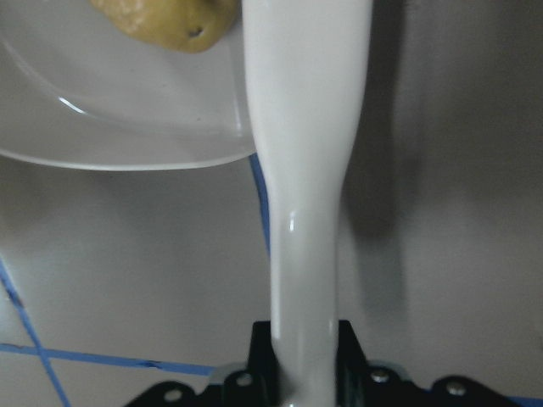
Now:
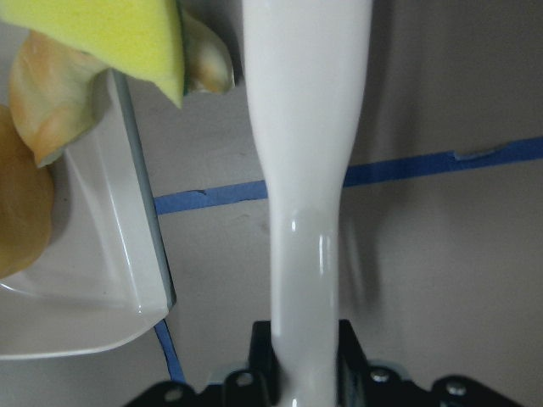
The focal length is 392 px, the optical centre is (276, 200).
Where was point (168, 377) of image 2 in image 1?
[259, 220]
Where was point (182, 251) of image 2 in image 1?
hidden
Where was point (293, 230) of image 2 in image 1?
moved
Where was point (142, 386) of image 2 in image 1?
[227, 232]
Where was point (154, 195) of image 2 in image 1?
out of view
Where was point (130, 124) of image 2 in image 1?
out of view
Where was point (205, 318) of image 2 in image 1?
hidden
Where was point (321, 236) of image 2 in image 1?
moved
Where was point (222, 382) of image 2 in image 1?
on the gripper
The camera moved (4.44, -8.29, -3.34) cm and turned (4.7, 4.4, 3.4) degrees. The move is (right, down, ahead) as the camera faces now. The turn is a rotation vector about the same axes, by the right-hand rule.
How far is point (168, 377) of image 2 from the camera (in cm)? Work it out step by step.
In image 1: (259, 220)
Lens distortion: small
Corrected for the turn = (259, 220) rotated by (-4.7, -4.4, -3.4) degrees = (231, 255)
Disparity in y = 255 - 377 = -122 px
Pixels from centre = 255 - 200 = 55 px
Depth = (focal length * move down - pixels from centre * move ahead) / disparity = (392 * (-8.29) - 55 * (-3.34)) / (-122) = (-3249.68 - (-183.7)) / (-122) = -3065.98 / (-122) = 25.1 cm
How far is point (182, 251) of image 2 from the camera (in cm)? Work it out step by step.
In image 1: hidden, so can't triangulate
Estimated depth ≈ 21.6 cm
